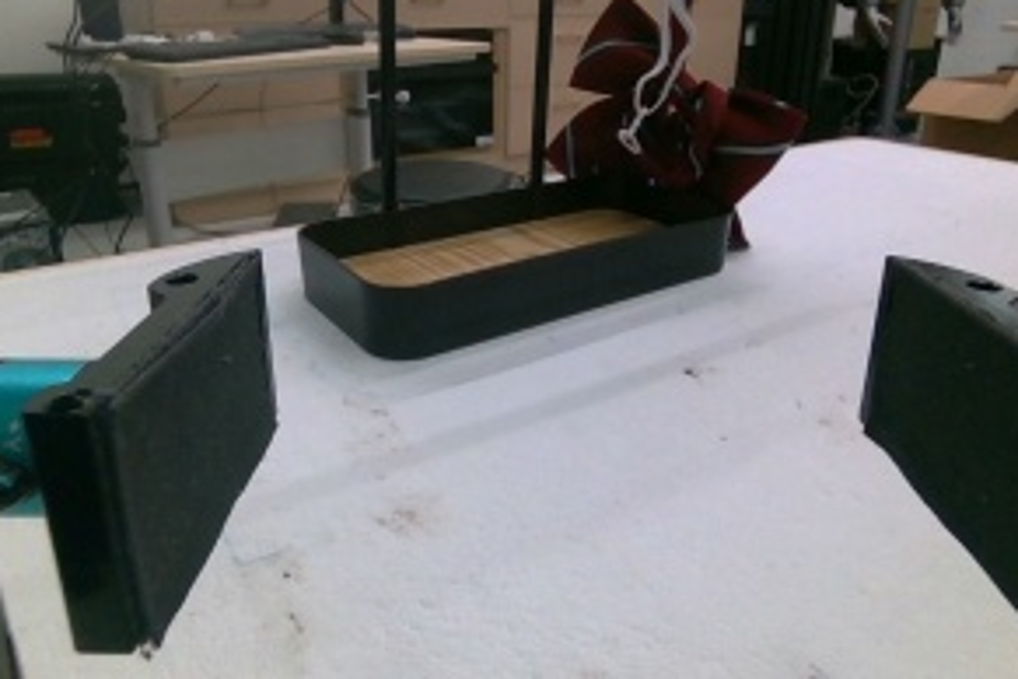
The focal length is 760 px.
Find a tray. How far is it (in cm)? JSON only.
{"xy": [414, 292], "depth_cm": 28.1}
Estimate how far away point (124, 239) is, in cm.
242.6
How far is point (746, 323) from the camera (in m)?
0.323
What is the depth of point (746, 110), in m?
0.367
